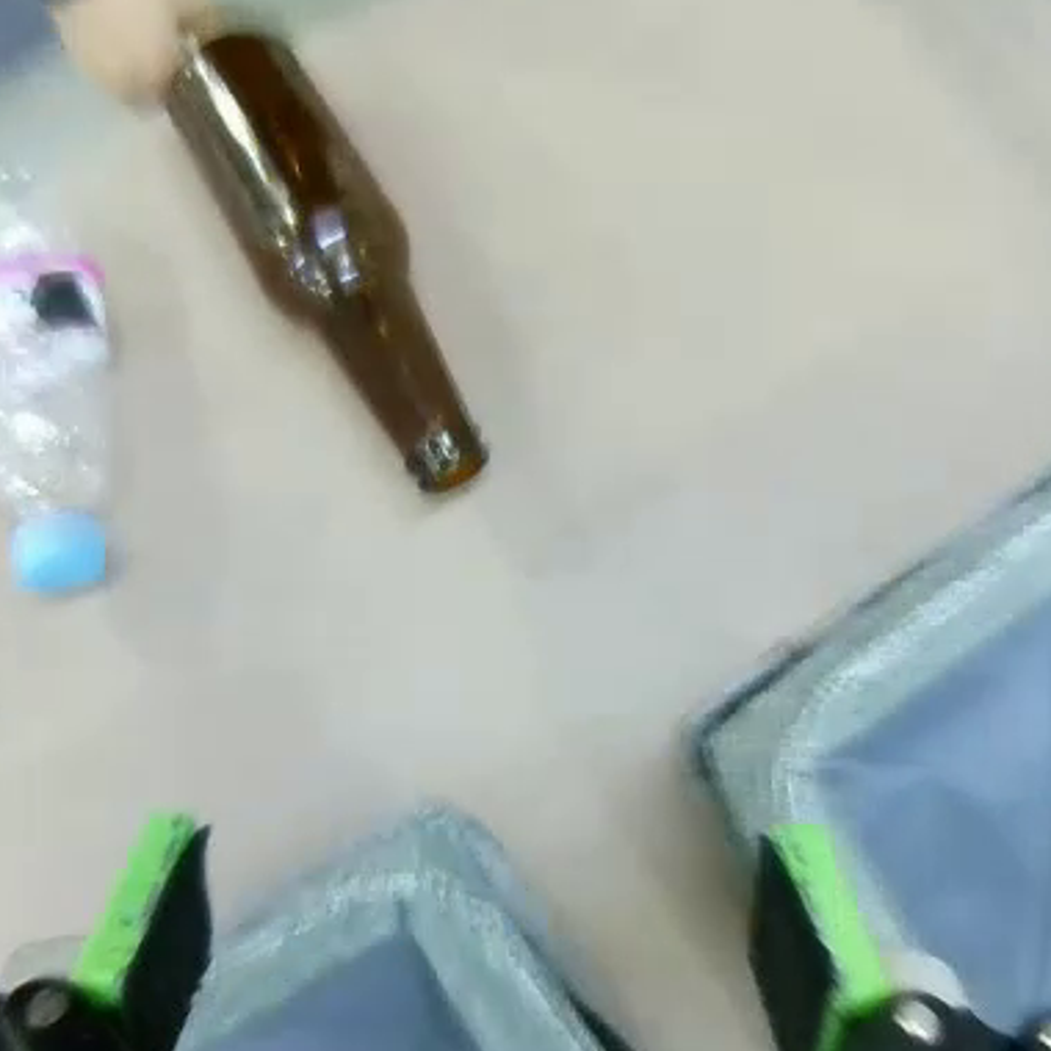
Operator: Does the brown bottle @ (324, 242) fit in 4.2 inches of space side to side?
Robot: yes
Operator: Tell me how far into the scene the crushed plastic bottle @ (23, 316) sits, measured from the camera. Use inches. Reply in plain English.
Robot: I'd estimate 13.0 inches.
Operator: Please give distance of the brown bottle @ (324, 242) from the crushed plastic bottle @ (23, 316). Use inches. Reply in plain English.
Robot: My estimate is 4.4 inches.
